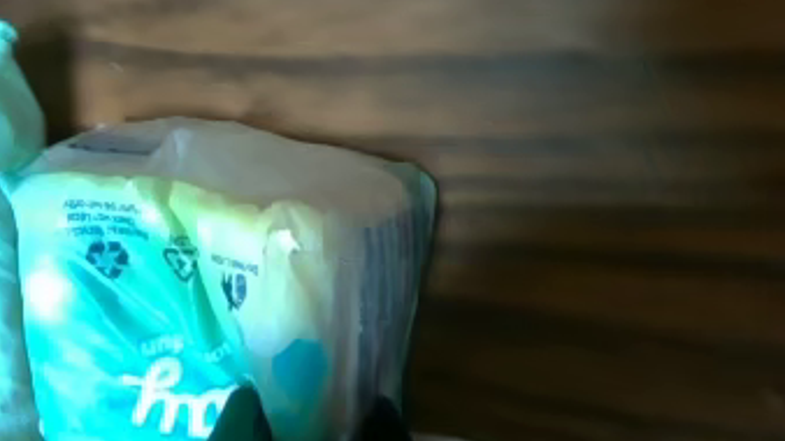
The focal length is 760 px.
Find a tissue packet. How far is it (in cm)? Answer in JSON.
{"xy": [224, 240], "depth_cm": 8.2}
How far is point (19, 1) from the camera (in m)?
0.119
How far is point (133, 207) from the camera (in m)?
0.087
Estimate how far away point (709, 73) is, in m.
0.076
